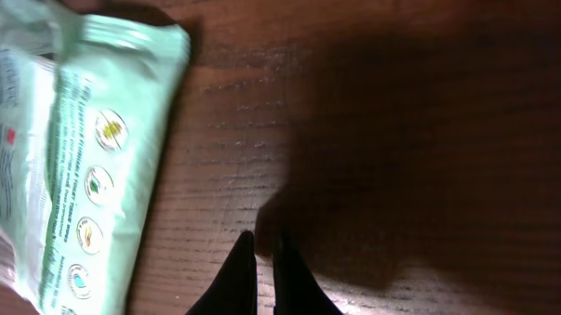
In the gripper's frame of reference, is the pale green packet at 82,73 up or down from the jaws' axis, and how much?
Up: 5.2 centimeters.

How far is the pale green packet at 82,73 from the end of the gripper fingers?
8.4 centimeters.

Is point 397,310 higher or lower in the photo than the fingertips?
Lower.

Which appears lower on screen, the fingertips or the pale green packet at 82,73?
The fingertips.

